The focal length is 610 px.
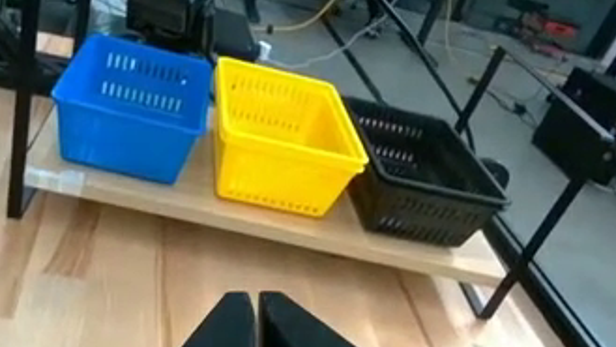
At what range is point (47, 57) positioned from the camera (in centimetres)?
65.2

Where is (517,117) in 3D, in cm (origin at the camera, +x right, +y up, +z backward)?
(122.0, 32.4, -392.4)

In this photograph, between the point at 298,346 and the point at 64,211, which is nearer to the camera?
the point at 298,346

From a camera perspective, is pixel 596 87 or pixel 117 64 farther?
pixel 596 87

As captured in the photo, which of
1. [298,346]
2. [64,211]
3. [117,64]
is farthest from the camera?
[117,64]

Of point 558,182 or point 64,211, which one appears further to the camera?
point 558,182

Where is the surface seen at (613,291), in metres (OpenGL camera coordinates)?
(1.145, -0.456, -2.510)

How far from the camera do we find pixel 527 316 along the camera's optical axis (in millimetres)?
556

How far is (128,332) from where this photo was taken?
379 mm

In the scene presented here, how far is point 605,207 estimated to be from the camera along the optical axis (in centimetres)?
319.7

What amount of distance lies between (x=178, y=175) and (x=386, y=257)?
17.5cm

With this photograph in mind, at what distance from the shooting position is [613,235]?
2.950 meters

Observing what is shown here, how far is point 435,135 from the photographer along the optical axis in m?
0.625

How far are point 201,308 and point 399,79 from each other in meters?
3.514

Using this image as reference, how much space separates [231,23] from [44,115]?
1.766 m

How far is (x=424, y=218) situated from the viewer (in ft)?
1.652

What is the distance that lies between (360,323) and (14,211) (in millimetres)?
275

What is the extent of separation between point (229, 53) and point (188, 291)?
1644 millimetres

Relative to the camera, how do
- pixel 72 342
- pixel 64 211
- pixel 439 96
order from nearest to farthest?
pixel 72 342 → pixel 64 211 → pixel 439 96

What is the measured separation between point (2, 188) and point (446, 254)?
36.3 centimetres

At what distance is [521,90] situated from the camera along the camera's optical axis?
4.137m

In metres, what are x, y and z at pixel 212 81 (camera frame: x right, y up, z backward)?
(-0.087, 0.082, -0.555)

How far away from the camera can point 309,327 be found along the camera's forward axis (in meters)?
0.088
